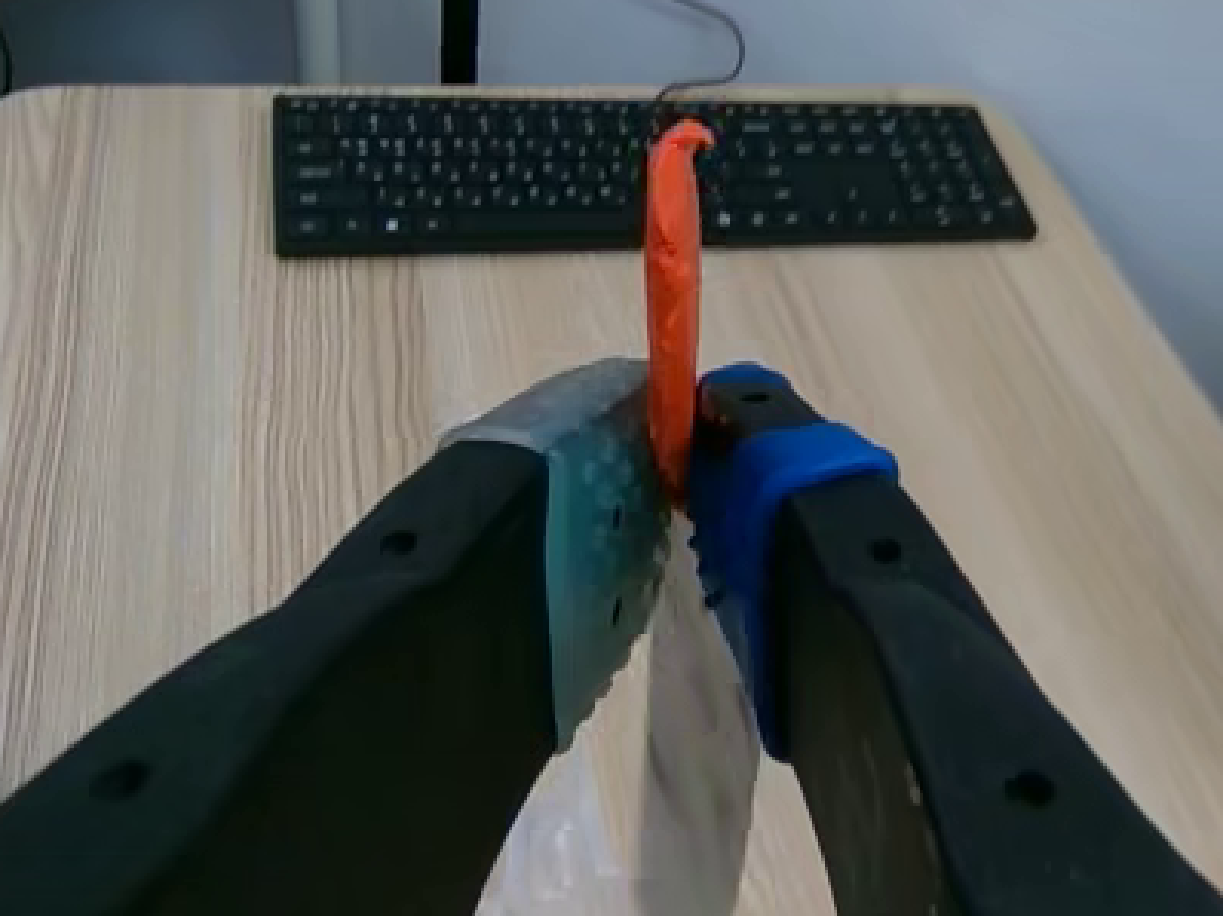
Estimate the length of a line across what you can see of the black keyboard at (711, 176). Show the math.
Real span ≈ 40.5 cm
Edge pixels: (274, 176), (1009, 176)
Span in the image = 1009 - 274 = 735 px
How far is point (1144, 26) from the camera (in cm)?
73.4
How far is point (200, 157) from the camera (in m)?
0.61
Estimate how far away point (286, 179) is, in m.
0.59
